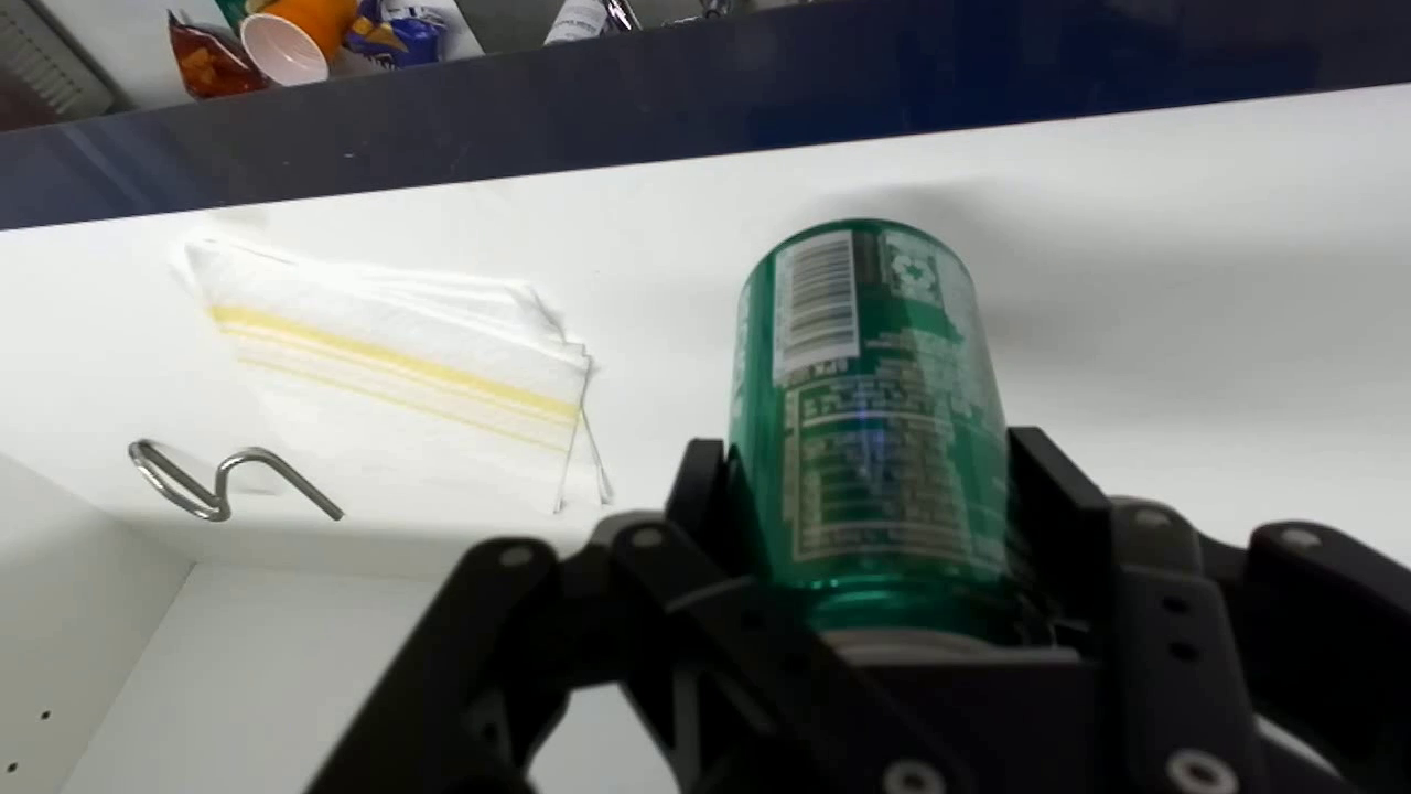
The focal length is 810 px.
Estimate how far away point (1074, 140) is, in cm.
18.6
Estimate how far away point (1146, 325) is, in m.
0.229
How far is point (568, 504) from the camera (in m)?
0.401
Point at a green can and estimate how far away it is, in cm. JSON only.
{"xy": [869, 453], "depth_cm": 13.0}
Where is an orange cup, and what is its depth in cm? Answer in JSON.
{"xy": [291, 34], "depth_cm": 87.7}
